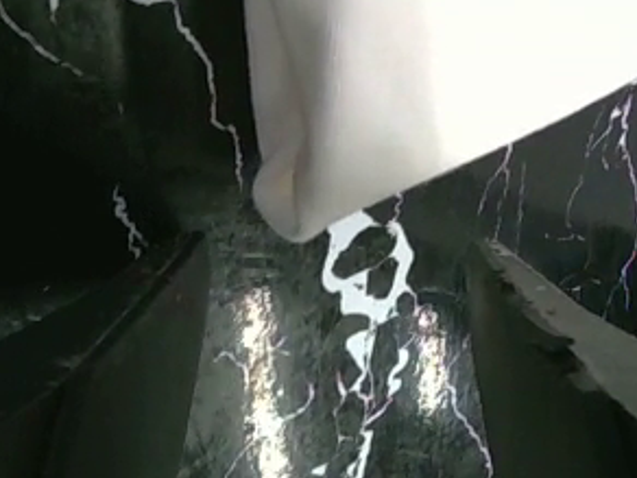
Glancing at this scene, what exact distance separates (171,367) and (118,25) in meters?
0.052

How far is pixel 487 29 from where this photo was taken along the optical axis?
14.1 cm

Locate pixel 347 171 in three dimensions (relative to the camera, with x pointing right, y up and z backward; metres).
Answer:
(0.005, 0.011, -0.138)

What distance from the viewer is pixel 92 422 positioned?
9.1cm

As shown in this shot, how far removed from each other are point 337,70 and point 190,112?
0.094 feet

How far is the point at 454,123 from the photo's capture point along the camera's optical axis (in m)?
0.146

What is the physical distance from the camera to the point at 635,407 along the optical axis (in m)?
0.077

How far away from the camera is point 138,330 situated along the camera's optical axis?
0.351 ft

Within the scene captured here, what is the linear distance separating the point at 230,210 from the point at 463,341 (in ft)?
0.306

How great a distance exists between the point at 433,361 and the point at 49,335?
0.449 feet

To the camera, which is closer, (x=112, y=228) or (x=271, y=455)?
(x=112, y=228)

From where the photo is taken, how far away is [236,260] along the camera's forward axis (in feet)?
0.534

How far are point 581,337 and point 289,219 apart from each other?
0.060 metres

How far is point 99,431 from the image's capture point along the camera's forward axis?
0.307 ft

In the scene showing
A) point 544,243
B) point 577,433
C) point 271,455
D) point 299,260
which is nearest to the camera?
point 577,433

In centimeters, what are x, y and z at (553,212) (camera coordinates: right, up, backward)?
(6.3, 0.7, -22.8)

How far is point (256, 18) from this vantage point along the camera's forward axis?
13.1cm

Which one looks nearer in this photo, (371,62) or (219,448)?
(371,62)

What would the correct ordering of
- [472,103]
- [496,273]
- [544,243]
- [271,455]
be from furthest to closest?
[544,243] > [271,455] > [472,103] > [496,273]

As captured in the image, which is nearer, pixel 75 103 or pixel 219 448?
pixel 75 103

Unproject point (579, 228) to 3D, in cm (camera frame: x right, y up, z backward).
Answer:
(7.4, 0.3, -24.0)

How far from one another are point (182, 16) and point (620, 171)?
155 mm

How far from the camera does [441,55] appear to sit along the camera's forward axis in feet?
0.450
